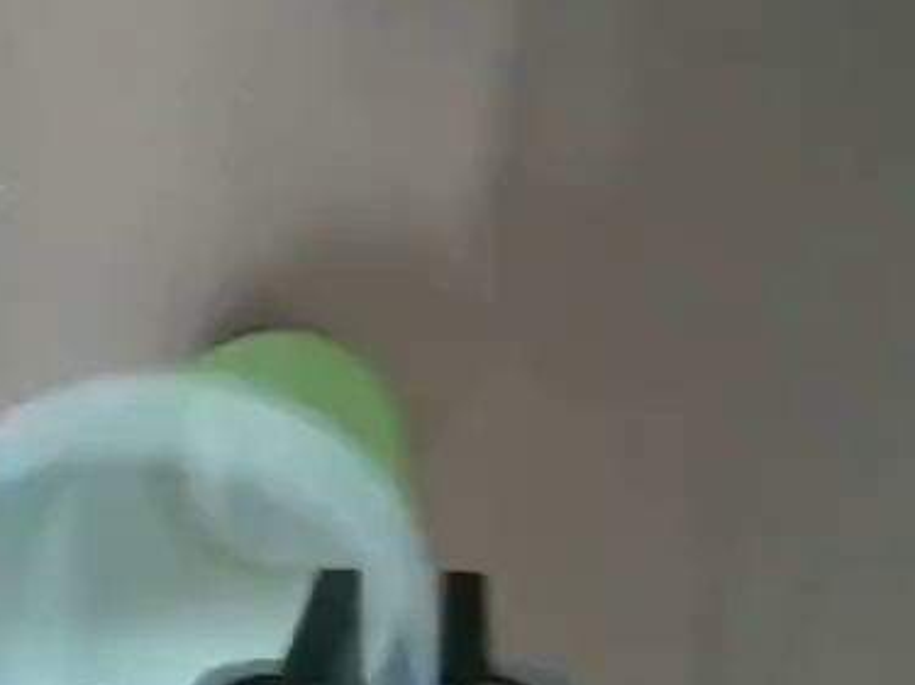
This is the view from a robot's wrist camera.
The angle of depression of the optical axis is 84°.
